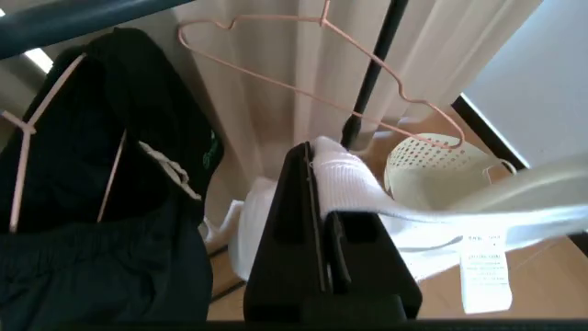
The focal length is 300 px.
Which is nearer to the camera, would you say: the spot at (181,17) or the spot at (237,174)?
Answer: spot at (181,17)
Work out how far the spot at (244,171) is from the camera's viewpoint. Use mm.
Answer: 996
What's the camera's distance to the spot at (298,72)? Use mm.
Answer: 689
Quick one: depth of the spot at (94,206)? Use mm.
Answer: 361
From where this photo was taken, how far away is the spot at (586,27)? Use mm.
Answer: 986
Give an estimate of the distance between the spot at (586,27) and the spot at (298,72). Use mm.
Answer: 1036
